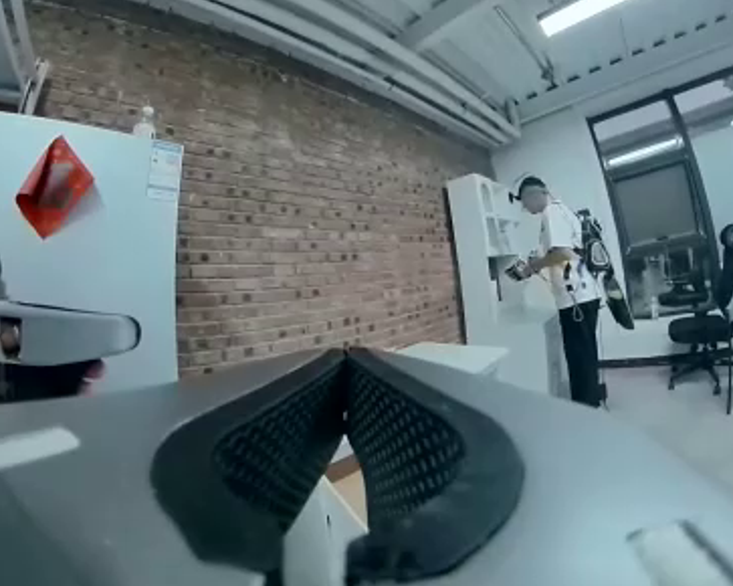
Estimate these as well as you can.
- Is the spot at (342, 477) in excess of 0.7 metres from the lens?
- Yes
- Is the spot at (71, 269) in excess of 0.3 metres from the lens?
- Yes
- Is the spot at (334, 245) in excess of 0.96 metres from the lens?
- Yes
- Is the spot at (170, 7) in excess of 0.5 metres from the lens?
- Yes
